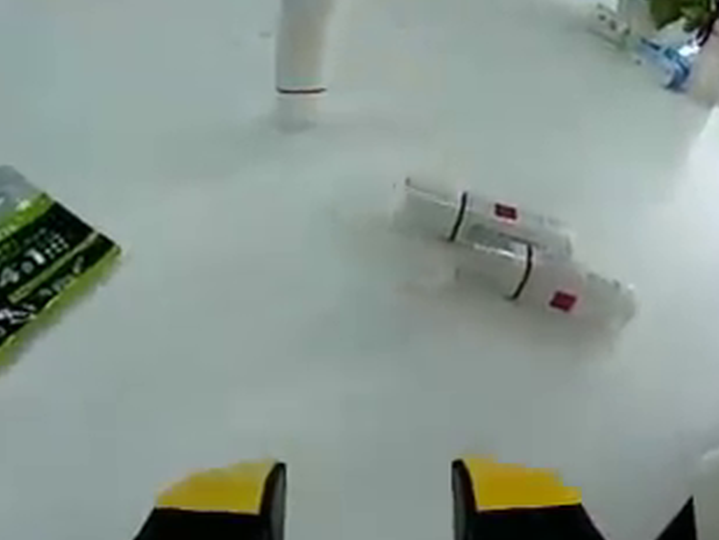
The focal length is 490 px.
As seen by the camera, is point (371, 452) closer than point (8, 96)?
Yes

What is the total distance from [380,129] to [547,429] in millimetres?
285

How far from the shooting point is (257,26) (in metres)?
0.545

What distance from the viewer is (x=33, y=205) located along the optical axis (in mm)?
280

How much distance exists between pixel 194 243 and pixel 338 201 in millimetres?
104

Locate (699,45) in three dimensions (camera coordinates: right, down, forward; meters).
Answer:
(0.677, -0.433, 0.727)

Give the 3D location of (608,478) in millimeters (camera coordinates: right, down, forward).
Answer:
(132, 114, 223)

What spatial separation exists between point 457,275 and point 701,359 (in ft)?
0.652

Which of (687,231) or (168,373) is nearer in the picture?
(168,373)

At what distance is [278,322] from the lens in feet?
0.854

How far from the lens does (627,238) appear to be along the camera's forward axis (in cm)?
37.5

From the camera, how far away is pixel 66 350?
22.0cm

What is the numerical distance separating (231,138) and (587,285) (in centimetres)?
28.1

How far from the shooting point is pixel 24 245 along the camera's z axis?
256 millimetres

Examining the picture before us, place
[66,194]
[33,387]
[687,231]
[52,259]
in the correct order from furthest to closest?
[687,231], [66,194], [52,259], [33,387]

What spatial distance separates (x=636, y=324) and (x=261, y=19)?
1.799 ft

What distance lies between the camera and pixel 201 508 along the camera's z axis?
0.083 meters

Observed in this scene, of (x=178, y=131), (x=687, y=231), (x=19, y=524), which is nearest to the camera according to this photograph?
(x=19, y=524)

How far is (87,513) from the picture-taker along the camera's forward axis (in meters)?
0.170

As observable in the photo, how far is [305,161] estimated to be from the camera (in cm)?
36.4

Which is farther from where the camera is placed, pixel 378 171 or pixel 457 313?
pixel 378 171

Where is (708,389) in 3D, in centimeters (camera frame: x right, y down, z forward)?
(24.3, 8.8, 27.4)

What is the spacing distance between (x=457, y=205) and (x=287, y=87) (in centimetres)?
16.9
